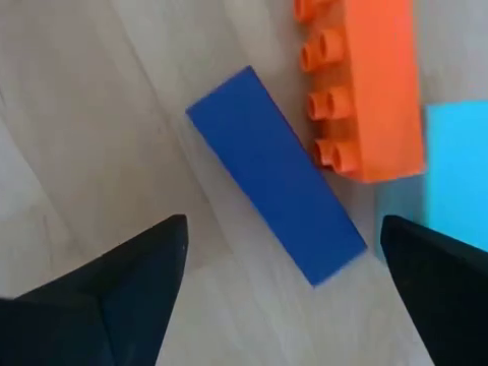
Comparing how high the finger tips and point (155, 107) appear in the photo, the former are lower.
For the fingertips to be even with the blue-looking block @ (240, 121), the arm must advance 0.5 cm.
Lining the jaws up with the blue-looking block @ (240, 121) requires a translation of 1.3 cm to the left and 3.7 cm up.
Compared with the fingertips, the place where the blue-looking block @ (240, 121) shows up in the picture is higher.
